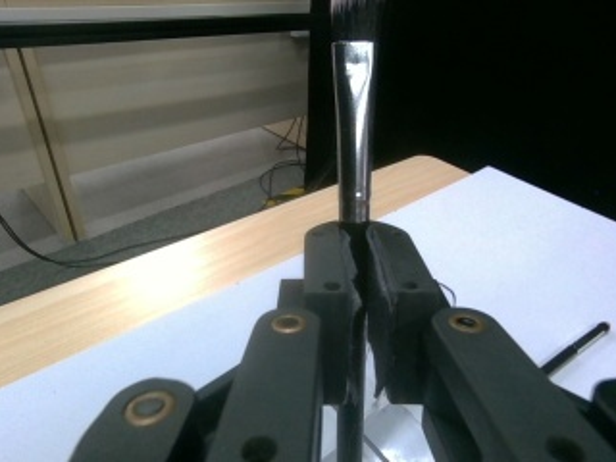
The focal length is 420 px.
Q1. How far do you reckon the point at x=212, y=310 is from the point at x=572, y=384?
[A] 258 mm
[B] 141 mm
A1. A

Q2. How far do you reckon the point at x=539, y=33 is from the point at x=116, y=282?
[A] 537 mm
[B] 892 mm
A2. B

Q3. How far do you reckon the point at x=260, y=368 is from the point at x=131, y=68?
[A] 1390 mm
[B] 3423 mm
[C] 5371 mm
[D] 2181 mm
A3. A

Q4. Give the depth of the point at x=572, y=384 relative to the camera.
[A] 164 mm
[B] 281 mm
[C] 96 mm
A4. B

Q5. I want to know how far the point at x=539, y=33 is from the camera.
[A] 819 mm
[B] 437 mm
[C] 1535 mm
A5. A

Q6. What depth would a depth sensor at the camera report for the point at x=93, y=366?
[A] 129 mm
[B] 536 mm
[C] 263 mm
A6. C

Q7. What depth would a depth sensor at the camera report for the point at x=131, y=68?
[A] 1246 mm
[B] 662 mm
[C] 4416 mm
[D] 2346 mm
A7. A

